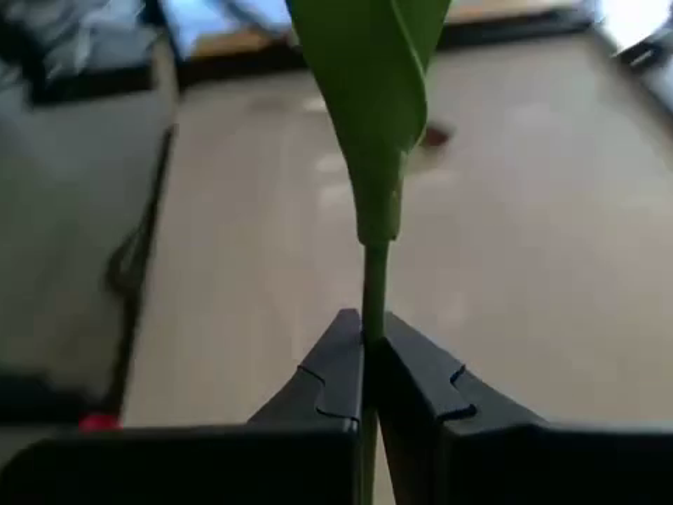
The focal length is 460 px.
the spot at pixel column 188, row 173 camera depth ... 67.0cm
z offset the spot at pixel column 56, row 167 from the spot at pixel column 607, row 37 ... 129.2cm
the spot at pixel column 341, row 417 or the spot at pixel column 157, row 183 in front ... The spot at pixel column 341, row 417
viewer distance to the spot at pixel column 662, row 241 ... 52.7cm
